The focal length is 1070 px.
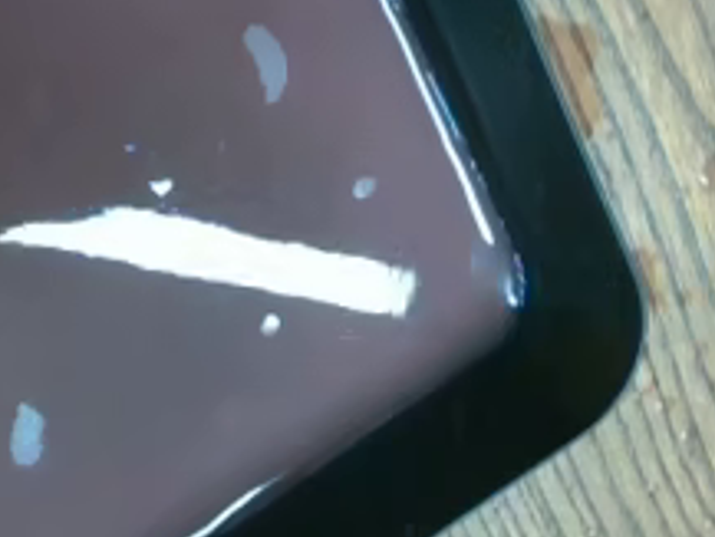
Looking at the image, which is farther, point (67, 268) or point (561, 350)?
point (561, 350)

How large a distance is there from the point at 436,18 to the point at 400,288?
60 mm

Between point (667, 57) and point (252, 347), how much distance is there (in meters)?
0.121

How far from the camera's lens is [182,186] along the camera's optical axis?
22.4 cm

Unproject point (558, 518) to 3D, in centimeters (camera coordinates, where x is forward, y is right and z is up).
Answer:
(29.2, 5.5, -6.9)

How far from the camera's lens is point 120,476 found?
236mm

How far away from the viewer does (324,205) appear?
0.237 meters

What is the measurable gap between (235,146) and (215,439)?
2.64 inches

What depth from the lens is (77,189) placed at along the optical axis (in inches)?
8.51

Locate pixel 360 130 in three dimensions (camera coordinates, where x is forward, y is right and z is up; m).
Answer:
(0.235, 0.000, 0.029)

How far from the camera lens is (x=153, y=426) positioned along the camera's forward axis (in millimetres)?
236

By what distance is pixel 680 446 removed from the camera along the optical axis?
0.985 ft

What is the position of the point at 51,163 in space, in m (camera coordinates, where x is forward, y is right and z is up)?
(0.213, -0.061, 0.021)

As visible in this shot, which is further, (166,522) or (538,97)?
(166,522)

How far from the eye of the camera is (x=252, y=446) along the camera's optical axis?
9.68 inches

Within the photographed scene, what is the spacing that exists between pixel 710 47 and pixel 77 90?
15.2 cm

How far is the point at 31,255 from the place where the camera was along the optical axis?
0.216m

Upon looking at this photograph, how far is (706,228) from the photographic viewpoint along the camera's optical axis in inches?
11.15

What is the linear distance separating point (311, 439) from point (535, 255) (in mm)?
67

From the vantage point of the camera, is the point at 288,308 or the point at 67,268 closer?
the point at 67,268

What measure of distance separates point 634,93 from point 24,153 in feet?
0.470
